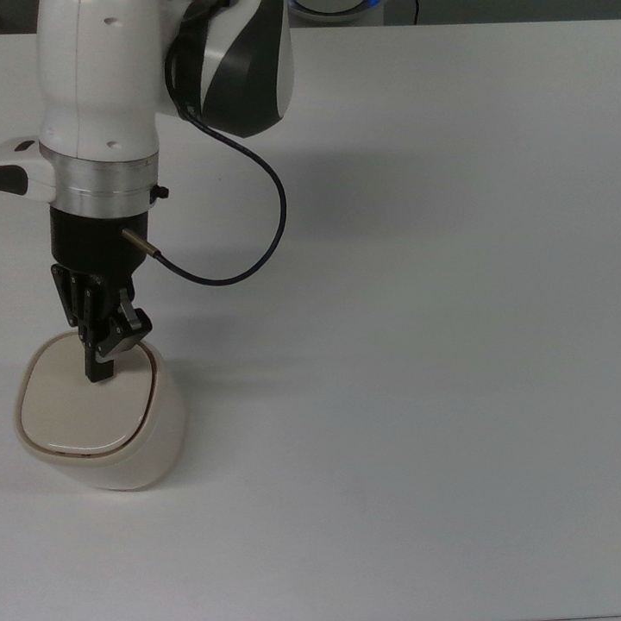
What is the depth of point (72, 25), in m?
0.517
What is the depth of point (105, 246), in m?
0.608
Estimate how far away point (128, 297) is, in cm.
64.4
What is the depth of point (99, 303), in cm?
64.7
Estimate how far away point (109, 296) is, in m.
0.633
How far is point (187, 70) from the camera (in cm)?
60.8
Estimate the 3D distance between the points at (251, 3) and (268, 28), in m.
0.025
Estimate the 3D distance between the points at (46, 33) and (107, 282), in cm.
19.8
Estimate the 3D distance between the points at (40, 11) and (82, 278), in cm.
22.2
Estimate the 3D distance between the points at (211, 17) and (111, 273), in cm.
22.0
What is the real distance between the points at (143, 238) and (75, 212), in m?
0.067
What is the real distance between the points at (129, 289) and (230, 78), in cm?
19.2
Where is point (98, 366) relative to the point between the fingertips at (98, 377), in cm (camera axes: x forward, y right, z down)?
-2.3, 0.9, -1.2
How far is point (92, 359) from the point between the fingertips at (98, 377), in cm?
3.1
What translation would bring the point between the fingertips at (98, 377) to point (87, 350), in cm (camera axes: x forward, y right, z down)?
-2.3, -0.1, -2.6
